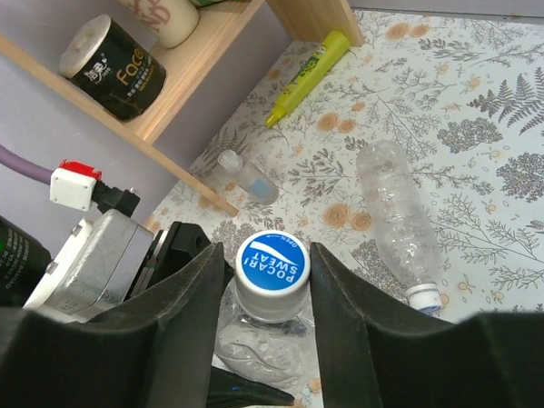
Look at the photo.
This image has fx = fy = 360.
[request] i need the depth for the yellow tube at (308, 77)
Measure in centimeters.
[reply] Approximately 64.4 cm.
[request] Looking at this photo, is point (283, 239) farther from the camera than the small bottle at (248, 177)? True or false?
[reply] False.
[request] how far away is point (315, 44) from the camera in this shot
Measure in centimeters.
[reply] Approximately 72.3 cm.
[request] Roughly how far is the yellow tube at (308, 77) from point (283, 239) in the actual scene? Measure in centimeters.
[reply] Approximately 56.1 cm.
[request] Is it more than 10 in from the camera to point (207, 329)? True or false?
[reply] False.
